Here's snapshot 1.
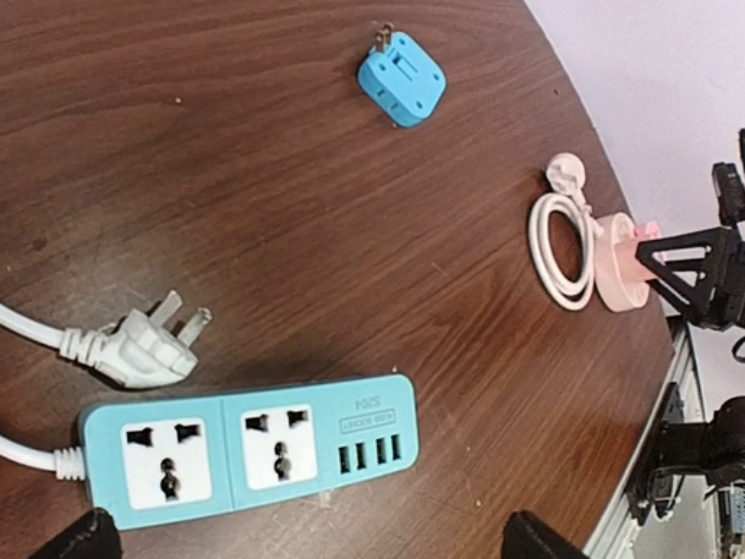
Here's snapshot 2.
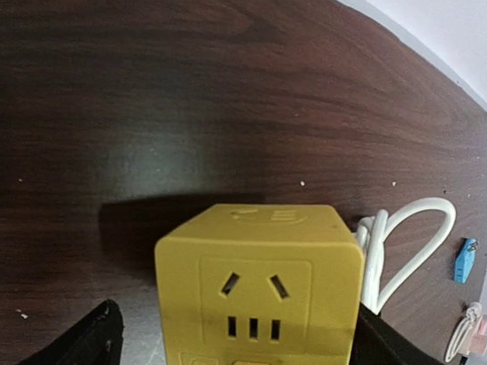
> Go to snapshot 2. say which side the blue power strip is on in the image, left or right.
right
